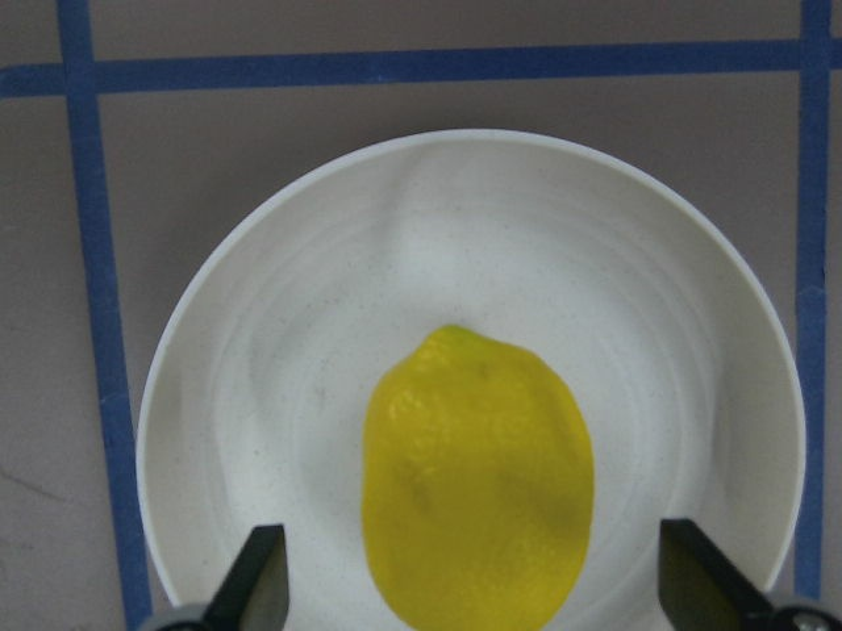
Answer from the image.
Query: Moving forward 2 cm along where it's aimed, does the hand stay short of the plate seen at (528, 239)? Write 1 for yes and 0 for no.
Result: 1
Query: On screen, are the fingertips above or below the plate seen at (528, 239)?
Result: below
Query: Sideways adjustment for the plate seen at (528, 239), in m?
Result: 0.021 m to the right
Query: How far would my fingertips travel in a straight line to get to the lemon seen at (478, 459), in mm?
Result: 29 mm
